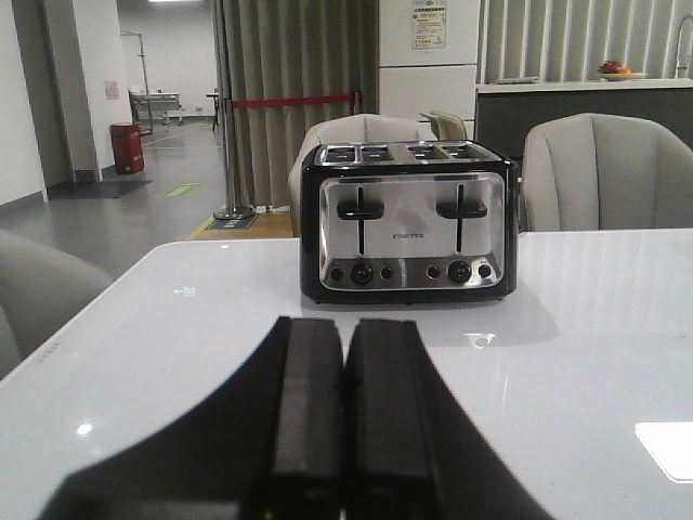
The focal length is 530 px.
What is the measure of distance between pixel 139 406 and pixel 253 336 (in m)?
0.15

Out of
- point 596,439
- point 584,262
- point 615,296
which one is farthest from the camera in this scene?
point 584,262

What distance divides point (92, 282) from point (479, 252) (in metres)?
0.54

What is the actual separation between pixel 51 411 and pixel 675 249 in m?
0.86

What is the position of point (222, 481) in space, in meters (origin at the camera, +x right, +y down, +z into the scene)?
(-0.014, 0.028, 0.062)

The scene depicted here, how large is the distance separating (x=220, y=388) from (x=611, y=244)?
0.91 metres

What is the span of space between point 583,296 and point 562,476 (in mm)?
350

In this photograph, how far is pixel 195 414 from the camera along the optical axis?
7.7 centimetres

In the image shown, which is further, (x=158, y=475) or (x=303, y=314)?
(x=303, y=314)

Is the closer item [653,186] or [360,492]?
[360,492]

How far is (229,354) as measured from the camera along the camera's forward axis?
1.819ft

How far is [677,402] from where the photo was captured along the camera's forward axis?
17.81 inches

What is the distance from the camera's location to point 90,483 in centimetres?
5.9

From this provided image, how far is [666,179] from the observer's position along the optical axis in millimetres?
1340

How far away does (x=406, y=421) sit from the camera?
80 mm

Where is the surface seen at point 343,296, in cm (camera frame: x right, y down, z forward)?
(-0.4, 7.2, 63.6)

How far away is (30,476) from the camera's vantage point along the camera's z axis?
1.280 ft

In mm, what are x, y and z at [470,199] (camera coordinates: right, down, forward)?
(141, -41, 609)

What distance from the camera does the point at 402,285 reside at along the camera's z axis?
0.63m

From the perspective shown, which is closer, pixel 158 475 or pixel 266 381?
pixel 158 475

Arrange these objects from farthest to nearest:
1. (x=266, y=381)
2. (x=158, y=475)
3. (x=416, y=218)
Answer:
1. (x=416, y=218)
2. (x=266, y=381)
3. (x=158, y=475)

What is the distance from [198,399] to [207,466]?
44.5 centimetres

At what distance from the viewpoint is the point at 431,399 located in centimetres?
8.6
